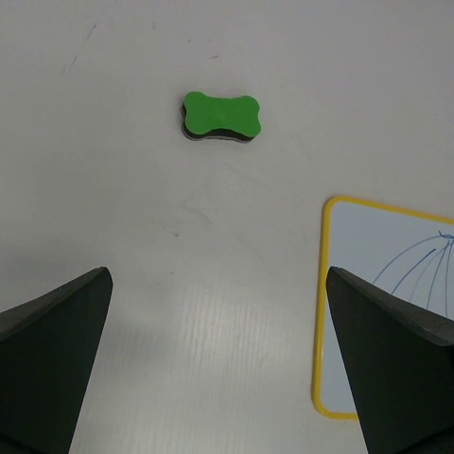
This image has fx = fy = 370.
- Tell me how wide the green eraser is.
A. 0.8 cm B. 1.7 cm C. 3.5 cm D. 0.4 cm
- C. 3.5 cm
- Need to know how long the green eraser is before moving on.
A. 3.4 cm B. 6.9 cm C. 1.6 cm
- B. 6.9 cm
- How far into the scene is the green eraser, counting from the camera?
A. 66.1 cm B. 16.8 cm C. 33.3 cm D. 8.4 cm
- C. 33.3 cm
